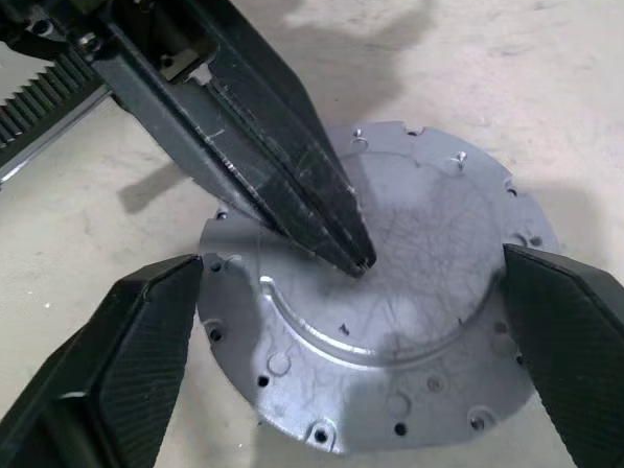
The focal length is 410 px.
Camera distance of the spot at pixel (325, 188)? 9 cm
What distance separates the lid at (432, 244) from the camera? 10 cm
please estimate depth for the spot at pixel (140, 89) 8 cm
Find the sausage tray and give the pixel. not in view
